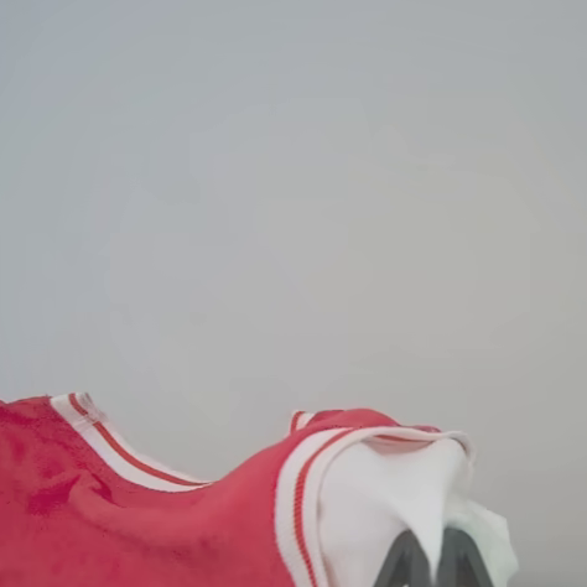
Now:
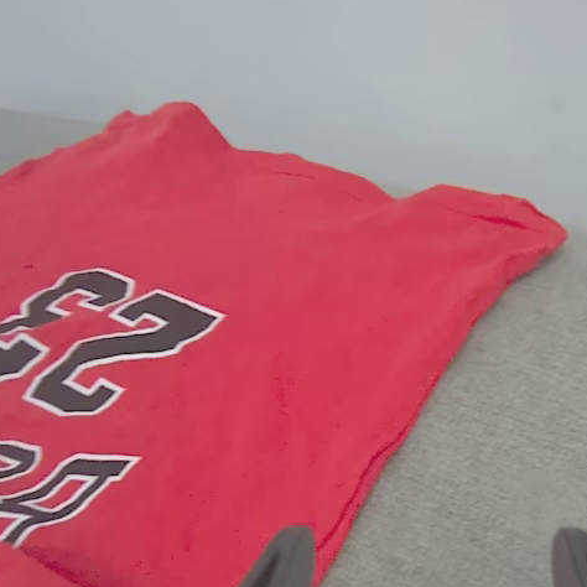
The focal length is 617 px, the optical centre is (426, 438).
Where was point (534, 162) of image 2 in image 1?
[569, 586]
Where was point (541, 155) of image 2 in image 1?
[575, 582]
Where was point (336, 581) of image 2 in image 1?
out of view
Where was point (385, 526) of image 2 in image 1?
out of view
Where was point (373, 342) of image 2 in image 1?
out of view
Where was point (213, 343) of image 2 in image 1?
out of view
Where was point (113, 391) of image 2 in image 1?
out of view
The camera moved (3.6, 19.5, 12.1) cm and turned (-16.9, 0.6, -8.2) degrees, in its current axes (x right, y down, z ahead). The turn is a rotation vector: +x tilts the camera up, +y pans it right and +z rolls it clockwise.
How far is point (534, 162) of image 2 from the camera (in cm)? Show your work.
Match in image 1: (569, 586)
Lens distortion: small
With the camera's turn undone = (569, 586) rotated by (16.9, -0.6, 8.2) degrees = (549, 419)
Disparity in y = 419 - 162 = 257 px
Pixels from centre = 419 - 438 = -19 px
Depth = (focal length · move down - pixels from centre · move ahead) / disparity = (617 · 19.5 - (-19) · 12.1) / 257 = (12031.5 - (-229.9)) / 257 = 12261.4 / 257 = 47.7 cm
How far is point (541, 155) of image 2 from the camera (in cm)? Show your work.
Match in image 1: (575, 582)
Lens distortion: small
With the camera's turn undone = (575, 582) rotated by (16.9, -0.6, 8.2) degrees = (555, 417)
Disparity in y = 417 - 155 = 262 px
Pixels from centre = 417 - 438 = -21 px
Depth = (focal length · move down - pixels from centre · move ahead) / disparity = (617 · 19.5 - (-21) · 12.1) / 262 = (12031.5 - (-254.1)) / 262 = 12285.6 / 262 = 46.9 cm
